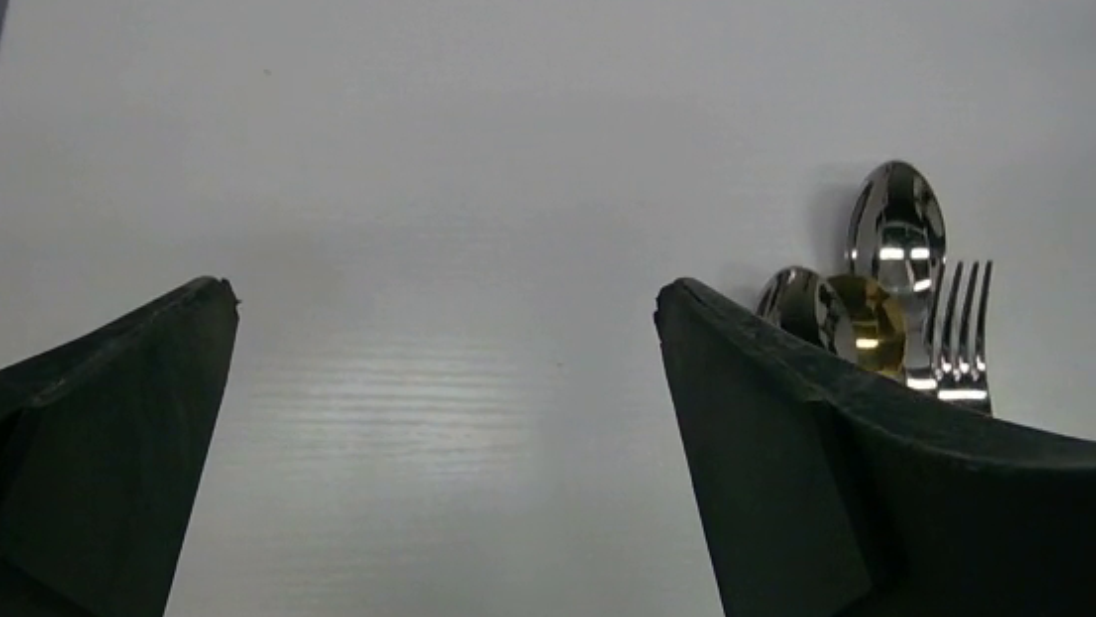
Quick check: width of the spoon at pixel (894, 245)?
4cm
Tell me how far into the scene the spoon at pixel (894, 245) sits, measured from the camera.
29cm
